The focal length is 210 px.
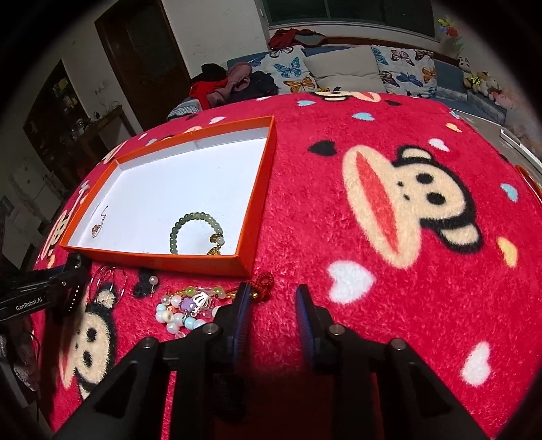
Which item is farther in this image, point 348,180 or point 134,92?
point 134,92

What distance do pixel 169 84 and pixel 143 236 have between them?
236.4 cm

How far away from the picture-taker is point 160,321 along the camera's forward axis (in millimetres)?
129

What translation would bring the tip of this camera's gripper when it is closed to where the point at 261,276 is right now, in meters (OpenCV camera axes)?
(-0.008, -0.007, 0.013)

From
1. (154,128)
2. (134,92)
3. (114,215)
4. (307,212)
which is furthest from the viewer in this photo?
(134,92)

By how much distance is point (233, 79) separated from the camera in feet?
3.844

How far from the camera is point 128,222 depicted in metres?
0.209

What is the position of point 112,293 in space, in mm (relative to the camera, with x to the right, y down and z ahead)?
(-155, 58, 153)

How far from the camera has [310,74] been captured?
1.249 m

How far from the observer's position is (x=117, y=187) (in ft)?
0.905

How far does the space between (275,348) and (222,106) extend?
0.471 metres

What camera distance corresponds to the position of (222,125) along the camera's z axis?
0.238 meters

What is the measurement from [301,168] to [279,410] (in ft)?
0.676

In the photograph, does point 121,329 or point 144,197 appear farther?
point 144,197

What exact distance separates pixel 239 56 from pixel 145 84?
1.175m

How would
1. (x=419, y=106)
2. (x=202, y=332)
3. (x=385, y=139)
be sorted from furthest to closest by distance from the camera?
(x=419, y=106), (x=385, y=139), (x=202, y=332)

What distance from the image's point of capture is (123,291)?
153 mm

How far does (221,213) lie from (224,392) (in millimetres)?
142

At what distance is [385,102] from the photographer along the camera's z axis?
276 millimetres

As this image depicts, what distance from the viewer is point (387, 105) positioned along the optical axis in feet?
0.873

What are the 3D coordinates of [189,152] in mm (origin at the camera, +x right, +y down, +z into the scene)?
(-119, -119, 270)

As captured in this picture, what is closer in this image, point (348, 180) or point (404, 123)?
point (348, 180)

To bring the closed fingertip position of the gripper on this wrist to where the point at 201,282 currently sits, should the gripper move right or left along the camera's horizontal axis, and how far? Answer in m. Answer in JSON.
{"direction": "left", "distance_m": 0.055}

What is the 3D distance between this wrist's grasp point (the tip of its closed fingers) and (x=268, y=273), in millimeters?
16

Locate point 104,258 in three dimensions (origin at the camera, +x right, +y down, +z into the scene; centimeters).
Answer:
(-17.4, 2.5, 16.4)

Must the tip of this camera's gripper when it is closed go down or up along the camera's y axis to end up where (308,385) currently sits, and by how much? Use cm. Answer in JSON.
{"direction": "down", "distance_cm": 4.9}

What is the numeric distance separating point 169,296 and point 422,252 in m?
0.194
